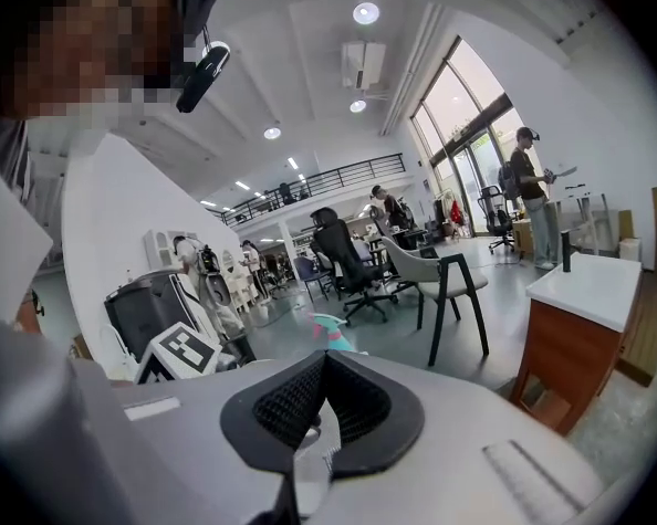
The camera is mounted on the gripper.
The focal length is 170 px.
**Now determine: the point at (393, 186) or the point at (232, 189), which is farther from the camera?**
the point at (232, 189)

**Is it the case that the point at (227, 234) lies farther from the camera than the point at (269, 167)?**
nope

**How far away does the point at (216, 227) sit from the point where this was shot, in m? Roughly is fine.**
3.6 m

